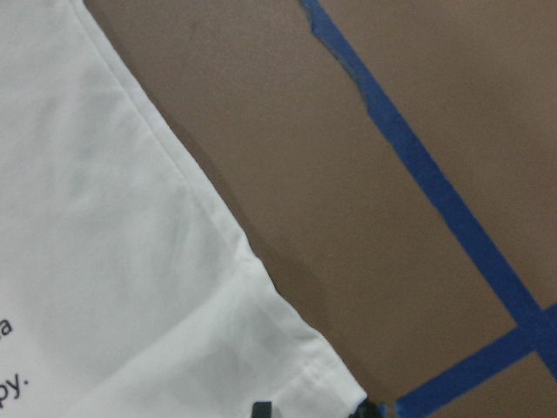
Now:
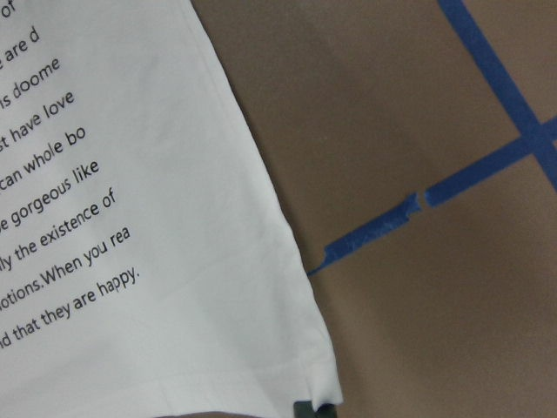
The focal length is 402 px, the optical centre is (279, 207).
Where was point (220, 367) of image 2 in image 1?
out of view
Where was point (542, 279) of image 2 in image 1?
out of view
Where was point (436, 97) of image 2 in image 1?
[401, 273]
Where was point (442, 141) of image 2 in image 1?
[414, 332]
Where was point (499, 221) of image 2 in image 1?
out of view
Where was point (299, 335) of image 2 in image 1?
out of view
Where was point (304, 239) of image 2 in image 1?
out of view
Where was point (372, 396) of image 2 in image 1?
out of view
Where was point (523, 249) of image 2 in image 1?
out of view
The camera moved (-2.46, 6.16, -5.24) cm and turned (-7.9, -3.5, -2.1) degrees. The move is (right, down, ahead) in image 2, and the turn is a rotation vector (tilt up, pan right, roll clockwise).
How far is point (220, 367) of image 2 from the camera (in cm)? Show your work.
Same point in image 1: out of view, so can't triangulate
Depth ≈ 23.4 cm
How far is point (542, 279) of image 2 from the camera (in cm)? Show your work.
Same point in image 1: out of view, so can't triangulate
Depth ≈ 19.9 cm
